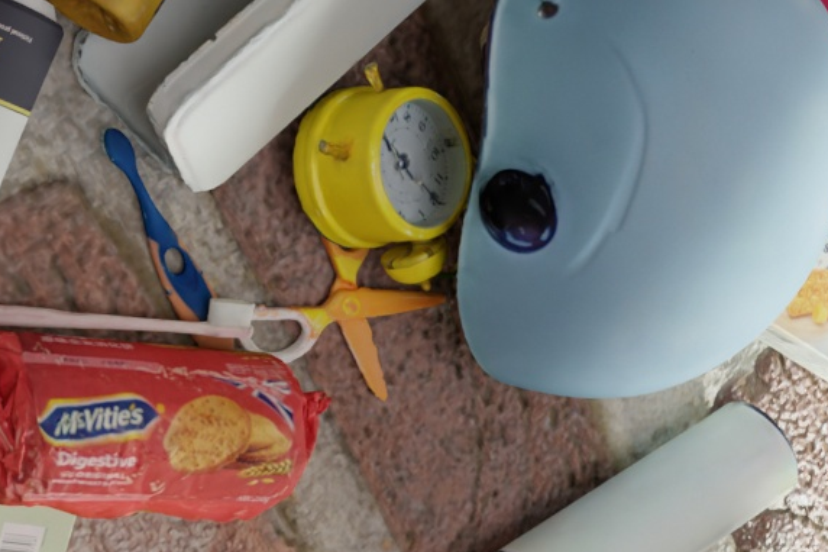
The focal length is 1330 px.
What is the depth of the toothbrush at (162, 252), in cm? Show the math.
Edge pixels: (106, 128), (216, 348)
Physical size across the view ≈ 11.8 cm
Apparent size = √((216 - 106)² + (348 - 128)²) = 246 px
Depth = focal length · physical size / apparent size = 1330 · 11.8 / 246 = 63.8 cm
